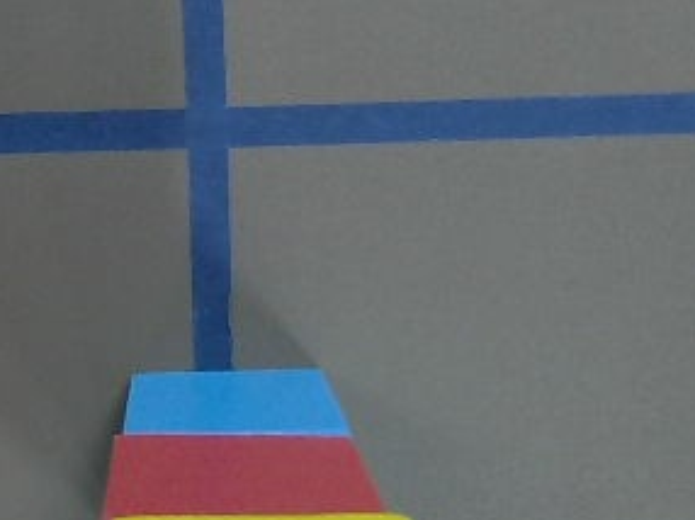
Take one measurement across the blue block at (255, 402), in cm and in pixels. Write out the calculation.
Actual size ≈ 4.8 cm
Edges: (130, 401), (339, 403)
Size in pixels = √((339 - 130)² + (403 - 401)²) = 209 px
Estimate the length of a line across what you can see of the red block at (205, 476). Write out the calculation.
Actual size ≈ 4.9 cm
Edges: (109, 484), (363, 464)
Size in pixels = √((363 - 109)² + (484 - 464)²) = 255 px
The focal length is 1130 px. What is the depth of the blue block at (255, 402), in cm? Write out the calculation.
Depth = focal length × actual size / size in pixels = 1130 × 4.8 / 209 = 26.0 cm
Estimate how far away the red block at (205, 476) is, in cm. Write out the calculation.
Depth = focal length × actual size / size in pixels = 1130 × 4.9 / 255 = 21.7 cm
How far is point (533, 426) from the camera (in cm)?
28.7
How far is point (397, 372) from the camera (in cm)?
28.5
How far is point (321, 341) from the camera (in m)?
0.284
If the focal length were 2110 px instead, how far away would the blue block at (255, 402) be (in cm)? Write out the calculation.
Depth = focal length × actual size / size in pixels = 2110 × 4.8 / 209 = 48.5 cm
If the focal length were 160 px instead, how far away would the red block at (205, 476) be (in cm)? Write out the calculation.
Depth = focal length × actual size / size in pixels = 160 × 4.9 / 255 = 3.1 cm
